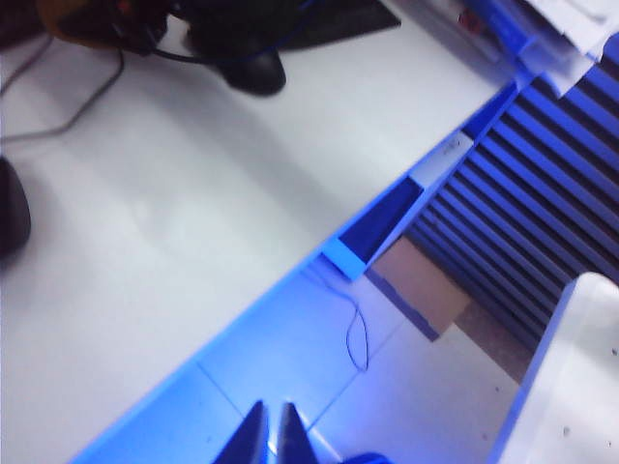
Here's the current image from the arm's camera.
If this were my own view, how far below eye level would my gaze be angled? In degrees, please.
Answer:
56°.
